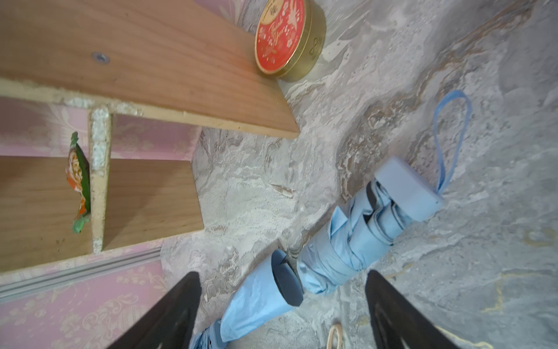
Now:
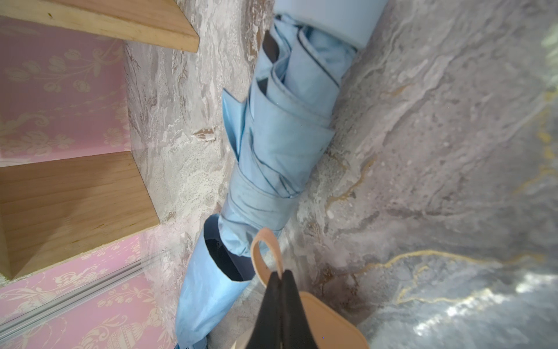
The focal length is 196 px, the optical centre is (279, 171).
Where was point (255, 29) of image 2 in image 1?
[349, 155]
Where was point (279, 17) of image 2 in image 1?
[379, 185]
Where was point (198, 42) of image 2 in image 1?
[298, 134]
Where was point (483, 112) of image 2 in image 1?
[474, 268]
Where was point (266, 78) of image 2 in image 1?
[369, 216]
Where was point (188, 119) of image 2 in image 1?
[269, 172]
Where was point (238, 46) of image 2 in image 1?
[332, 156]
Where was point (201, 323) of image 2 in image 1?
[244, 325]
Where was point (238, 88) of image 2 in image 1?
[324, 178]
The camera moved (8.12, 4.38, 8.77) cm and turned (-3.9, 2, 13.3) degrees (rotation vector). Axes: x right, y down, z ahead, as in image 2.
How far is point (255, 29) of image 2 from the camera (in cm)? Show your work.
In image 1: (349, 155)
Lens distortion: small, but non-square pixels can throw off triangulation
Depth ≈ 13.8 cm
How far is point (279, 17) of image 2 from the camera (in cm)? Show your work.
In image 1: (379, 185)
Lens distortion: small, but non-square pixels can throw off triangulation
Depth ≈ 8.8 cm
